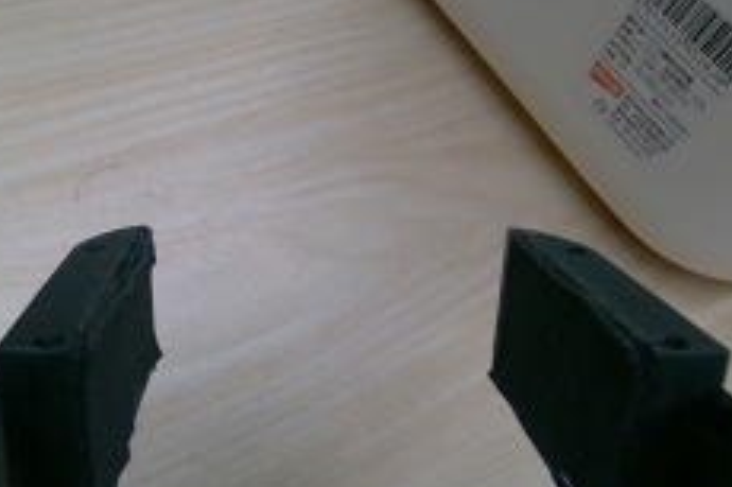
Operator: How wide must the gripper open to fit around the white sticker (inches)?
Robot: 1.3 in
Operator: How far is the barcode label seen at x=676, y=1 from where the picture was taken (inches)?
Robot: 5.3 in
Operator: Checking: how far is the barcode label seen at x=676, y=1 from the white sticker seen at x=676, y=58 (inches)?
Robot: 0.4 in
